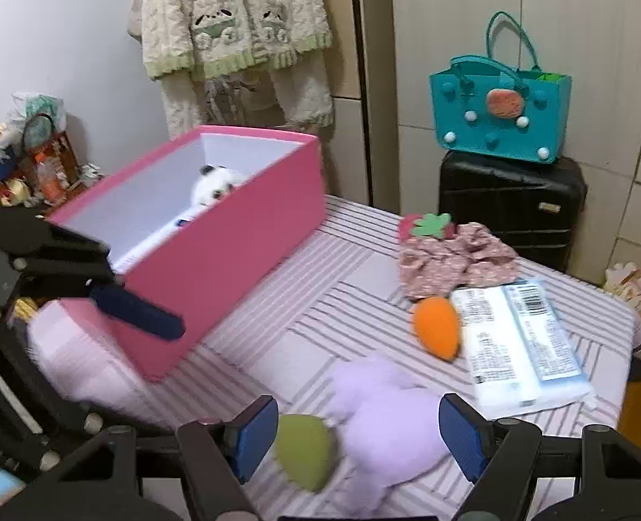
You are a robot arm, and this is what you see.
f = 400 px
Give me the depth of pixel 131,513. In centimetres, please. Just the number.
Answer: 5.1
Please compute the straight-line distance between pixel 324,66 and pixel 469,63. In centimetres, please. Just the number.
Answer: 59.3
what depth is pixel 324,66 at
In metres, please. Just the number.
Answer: 1.319
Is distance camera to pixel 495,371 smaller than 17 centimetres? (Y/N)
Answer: N
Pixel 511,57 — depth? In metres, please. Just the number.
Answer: 0.874
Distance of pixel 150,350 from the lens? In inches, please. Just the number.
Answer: 12.5
